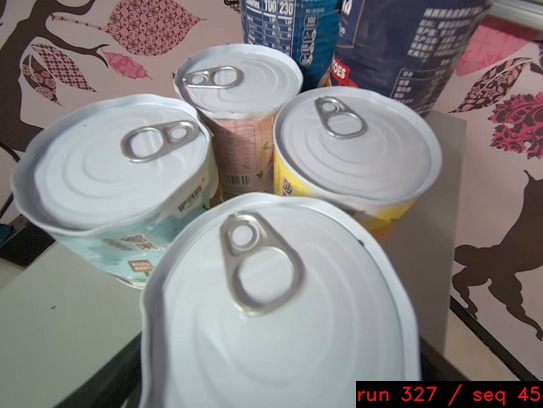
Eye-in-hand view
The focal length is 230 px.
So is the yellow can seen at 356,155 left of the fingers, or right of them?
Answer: right
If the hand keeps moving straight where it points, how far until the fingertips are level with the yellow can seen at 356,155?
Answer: 36 mm
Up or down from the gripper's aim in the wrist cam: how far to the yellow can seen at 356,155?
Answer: 56 mm up
